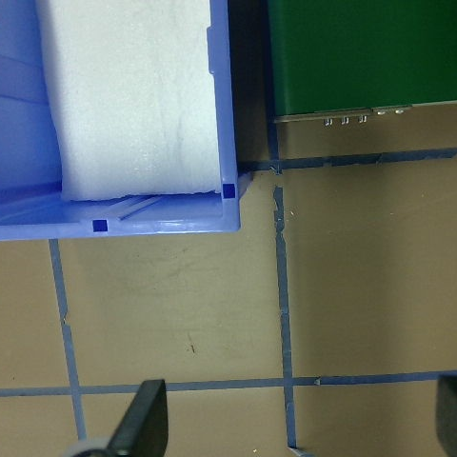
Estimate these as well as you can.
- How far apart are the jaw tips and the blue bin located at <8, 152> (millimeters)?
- Looks like 316 millimeters.
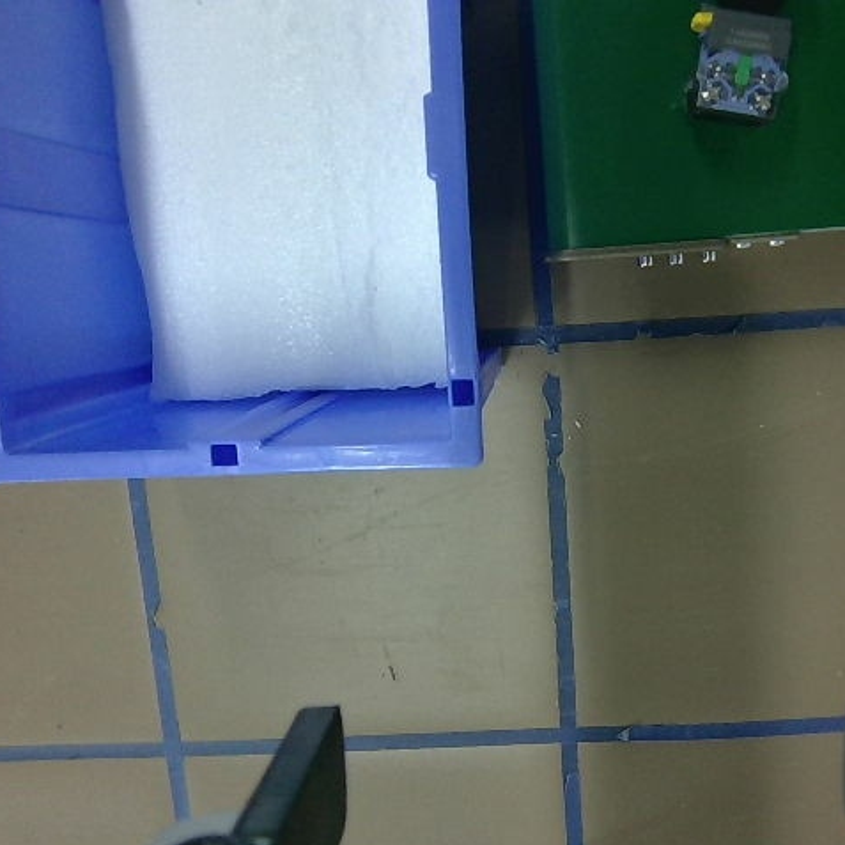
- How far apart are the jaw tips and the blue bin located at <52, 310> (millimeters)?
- Looks like 312 millimeters.
